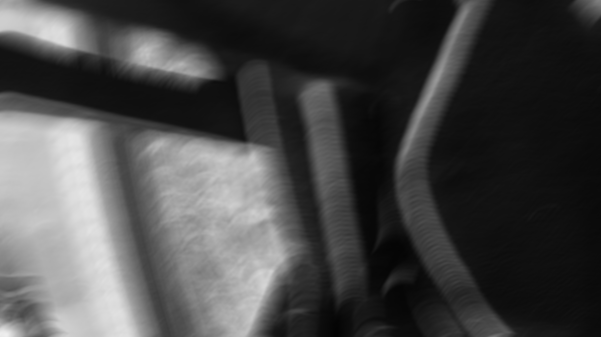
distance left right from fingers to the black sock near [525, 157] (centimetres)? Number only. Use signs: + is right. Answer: 2.8
